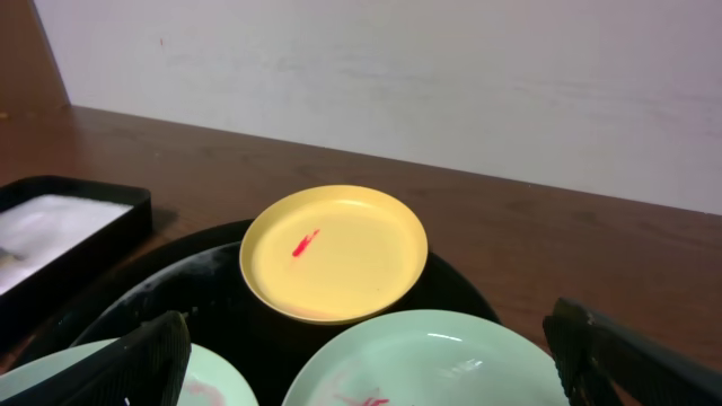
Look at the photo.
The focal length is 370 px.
Input: How much further from the camera does the surface at <167, 165> appear to be than the yellow plate @ <335, 254> (centimetres)?
Output: 22.4 centimeters
Input: Tell me if the surface at <598, 157> is nearer to the camera than 100 centimeters.
Output: Yes
Input: Estimate the distance that separates the surface at <139, 222> and the yellow plate @ <335, 254>. I need it in centimetres.
Output: 22.9 centimeters
Input: Seen from the camera, which is farther off, the surface at <139, 222> or the surface at <460, 340>?
Output: The surface at <139, 222>
Input: Figure out whether the surface at <107, 195> or the surface at <37, 90> is nearer the camera.
Output: The surface at <107, 195>
